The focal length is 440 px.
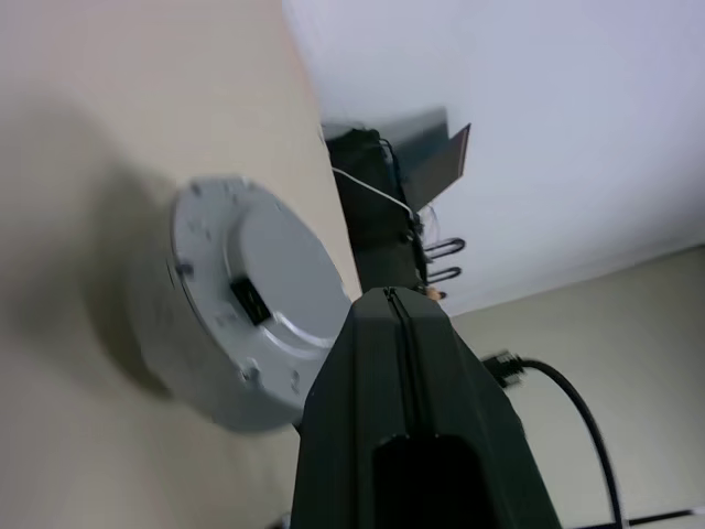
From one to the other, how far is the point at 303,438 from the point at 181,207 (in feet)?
0.320

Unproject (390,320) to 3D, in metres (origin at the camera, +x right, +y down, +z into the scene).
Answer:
(0.007, 0.010, 0.074)

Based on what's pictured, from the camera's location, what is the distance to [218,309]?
125 millimetres

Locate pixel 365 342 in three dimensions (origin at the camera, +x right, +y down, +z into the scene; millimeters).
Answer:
(3, 13, 70)

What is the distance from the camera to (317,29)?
0.807m

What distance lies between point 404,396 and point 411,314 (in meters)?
0.017

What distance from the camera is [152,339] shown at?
0.431 feet

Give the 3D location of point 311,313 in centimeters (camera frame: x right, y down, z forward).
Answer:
(-1.3, 1.7, 15.1)

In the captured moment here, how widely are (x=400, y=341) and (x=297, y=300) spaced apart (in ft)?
0.267

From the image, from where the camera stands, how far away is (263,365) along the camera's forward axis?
4.94 inches

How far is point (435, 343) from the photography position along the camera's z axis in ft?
0.222

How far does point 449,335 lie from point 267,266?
86mm

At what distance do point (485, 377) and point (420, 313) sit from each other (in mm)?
16

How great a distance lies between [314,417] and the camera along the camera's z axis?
2.51 inches

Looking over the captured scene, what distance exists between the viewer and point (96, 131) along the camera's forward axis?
6.23 inches

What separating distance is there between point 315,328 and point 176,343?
0.146 feet

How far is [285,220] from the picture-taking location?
171 mm

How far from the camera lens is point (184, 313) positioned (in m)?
0.124
